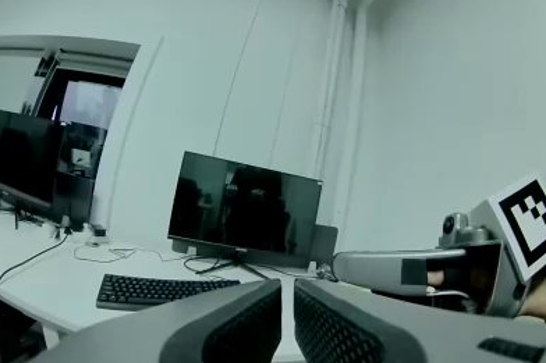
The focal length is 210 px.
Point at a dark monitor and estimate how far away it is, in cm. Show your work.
Location: (230, 206)
Edge pixels: (176, 194), (313, 225)
Apparent span = √((313 − 176)² + (225 − 194)²) = 140 px
Real span ≈ 60.4 cm
Depth = focal length × real span ÷ apparent span = 210 × 60.4 ÷ 140 = 90.6 cm
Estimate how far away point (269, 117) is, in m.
1.168
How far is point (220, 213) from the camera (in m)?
0.837
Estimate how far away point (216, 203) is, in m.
0.835
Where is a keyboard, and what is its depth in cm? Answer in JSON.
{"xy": [121, 292], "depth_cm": 43.1}
